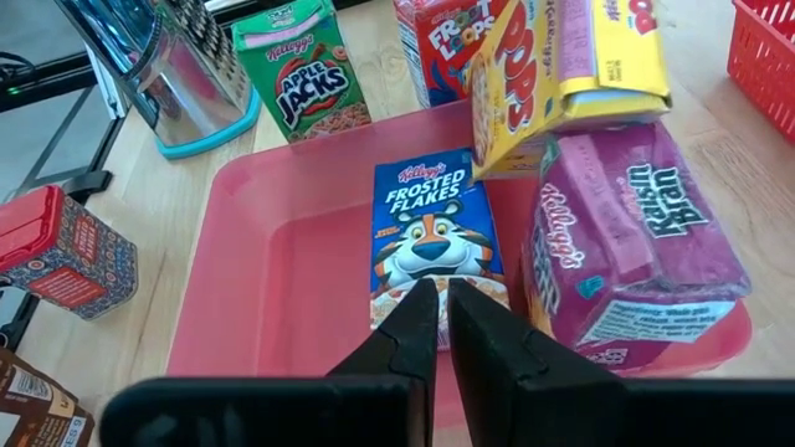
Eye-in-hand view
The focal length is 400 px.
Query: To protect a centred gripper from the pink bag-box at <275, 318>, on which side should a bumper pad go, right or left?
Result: Left.
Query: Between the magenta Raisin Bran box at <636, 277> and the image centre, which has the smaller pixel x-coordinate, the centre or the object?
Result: The centre.
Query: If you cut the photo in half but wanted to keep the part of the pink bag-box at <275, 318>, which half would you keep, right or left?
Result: Left.
